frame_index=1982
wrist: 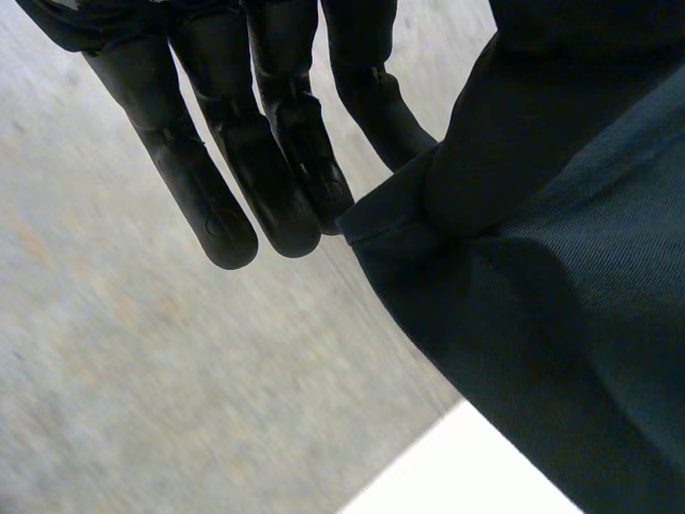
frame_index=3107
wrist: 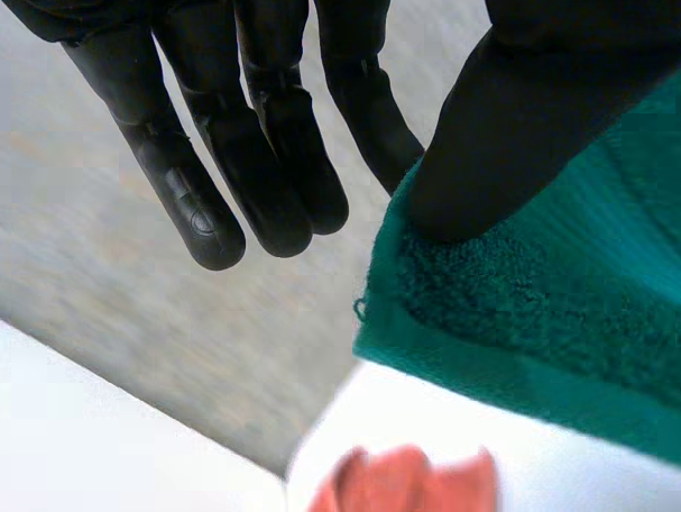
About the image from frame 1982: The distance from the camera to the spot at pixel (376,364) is 68.5 cm.
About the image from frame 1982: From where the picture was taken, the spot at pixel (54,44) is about 62.3 cm away.
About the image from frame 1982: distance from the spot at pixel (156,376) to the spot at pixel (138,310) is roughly 10.0 cm
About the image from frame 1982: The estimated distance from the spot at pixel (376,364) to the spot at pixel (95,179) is 51.4 cm.
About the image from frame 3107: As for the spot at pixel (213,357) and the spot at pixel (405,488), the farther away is the spot at pixel (213,357).
